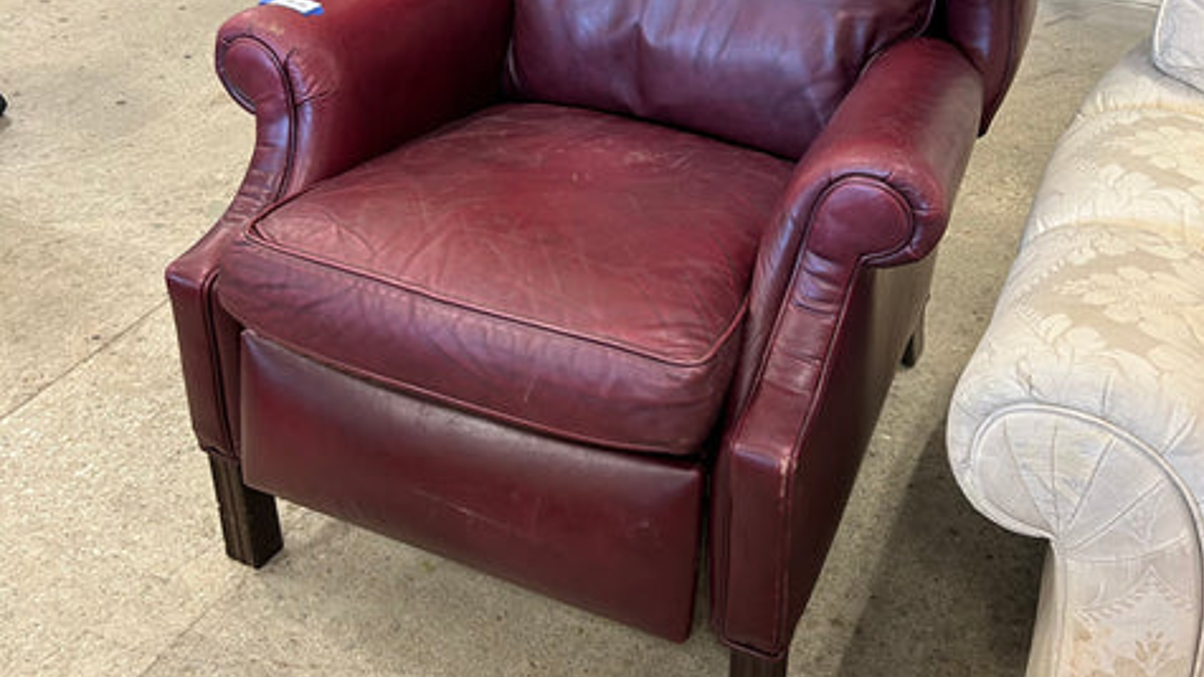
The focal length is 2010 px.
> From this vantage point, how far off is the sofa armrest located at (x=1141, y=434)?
170 centimetres
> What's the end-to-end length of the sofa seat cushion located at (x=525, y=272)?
52 centimetres
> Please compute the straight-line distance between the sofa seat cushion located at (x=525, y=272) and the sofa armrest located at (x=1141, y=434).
62 centimetres
